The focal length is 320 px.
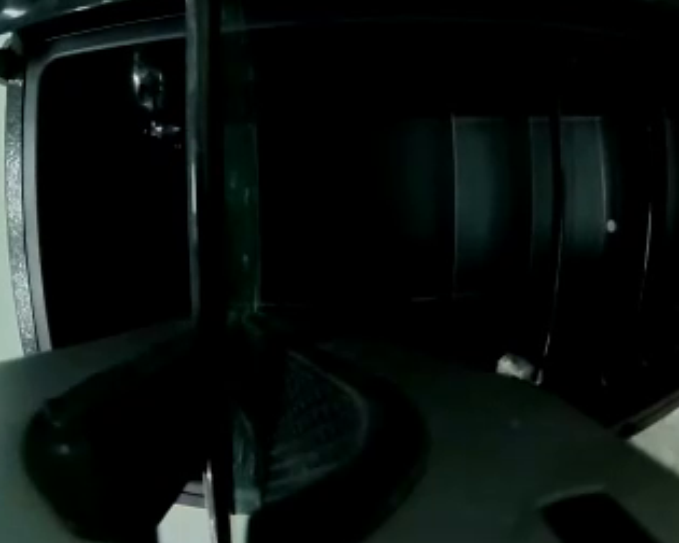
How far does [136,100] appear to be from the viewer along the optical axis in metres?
0.177

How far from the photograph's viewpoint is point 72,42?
0.399 ft

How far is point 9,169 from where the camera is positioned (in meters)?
0.137

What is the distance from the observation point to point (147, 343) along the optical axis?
0.081m

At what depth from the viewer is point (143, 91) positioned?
0.173m

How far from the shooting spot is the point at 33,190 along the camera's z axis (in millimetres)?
145

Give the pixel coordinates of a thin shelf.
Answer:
(199, 89)

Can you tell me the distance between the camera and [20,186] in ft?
0.466
